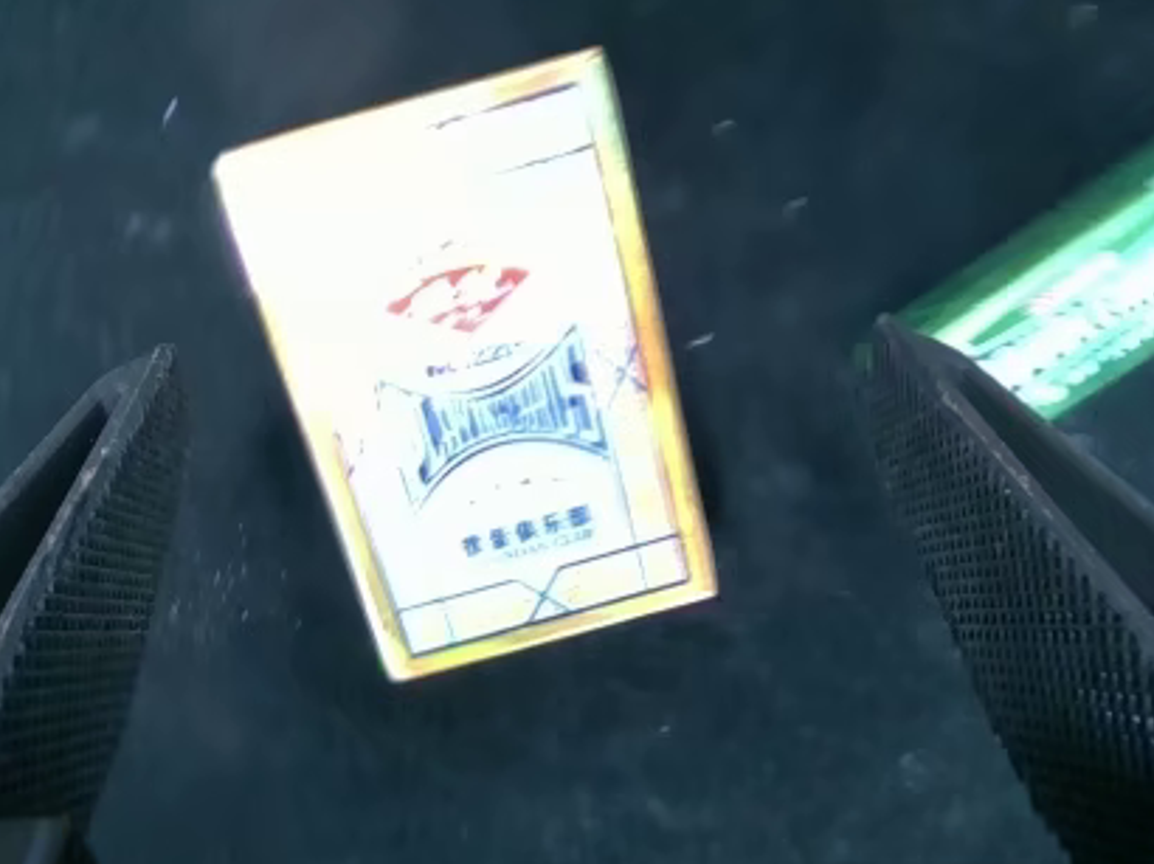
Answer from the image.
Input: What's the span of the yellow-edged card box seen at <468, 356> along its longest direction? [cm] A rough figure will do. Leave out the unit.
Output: 10
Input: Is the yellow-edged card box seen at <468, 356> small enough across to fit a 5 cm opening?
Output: No.
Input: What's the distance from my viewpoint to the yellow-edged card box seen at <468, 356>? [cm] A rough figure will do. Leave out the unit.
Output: 15
